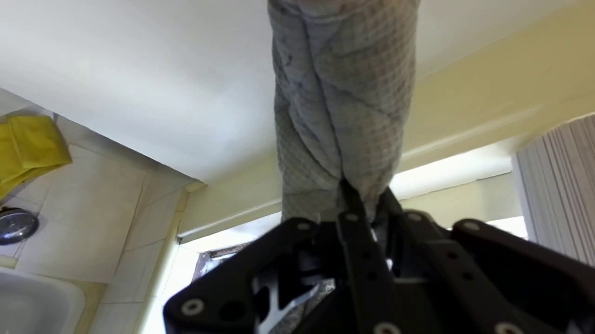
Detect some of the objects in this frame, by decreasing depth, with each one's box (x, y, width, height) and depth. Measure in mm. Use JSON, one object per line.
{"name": "white sink", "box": [0, 268, 85, 66], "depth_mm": 768}
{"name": "yellow cloth", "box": [0, 116, 72, 83], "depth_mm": 693}
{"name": "gray striped curtain", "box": [513, 116, 82, 149], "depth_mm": 205}

